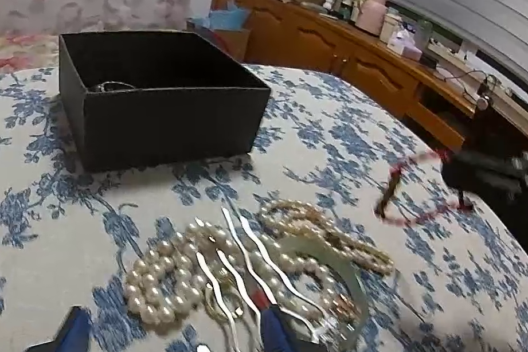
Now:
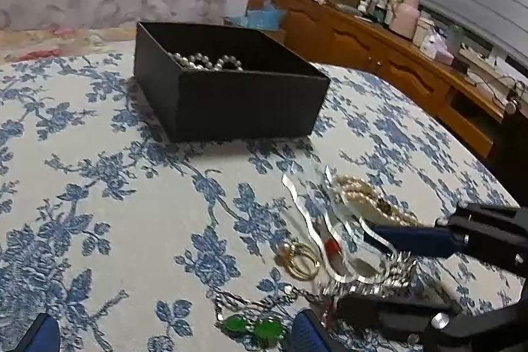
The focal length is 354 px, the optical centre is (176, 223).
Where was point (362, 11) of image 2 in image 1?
[328, 9]
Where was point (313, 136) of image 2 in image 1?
[255, 152]
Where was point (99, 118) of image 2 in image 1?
[13, 147]
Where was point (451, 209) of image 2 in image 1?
[416, 227]
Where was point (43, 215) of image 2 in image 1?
out of view
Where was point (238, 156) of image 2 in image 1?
[160, 184]
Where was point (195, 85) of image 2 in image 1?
[104, 110]
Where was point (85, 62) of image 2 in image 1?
[12, 80]
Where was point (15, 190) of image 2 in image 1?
out of view
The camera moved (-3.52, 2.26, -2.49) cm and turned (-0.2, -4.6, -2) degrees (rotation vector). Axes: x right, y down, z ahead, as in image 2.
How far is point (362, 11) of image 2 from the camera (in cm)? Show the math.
Same point in image 1: (328, 9)
Lens distortion: too large to triangulate
Depth by eye ≈ 143.8 cm
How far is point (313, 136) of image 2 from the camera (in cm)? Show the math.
Same point in image 1: (255, 152)
Lens distortion: too large to triangulate
Depth by eye ≈ 28.7 cm
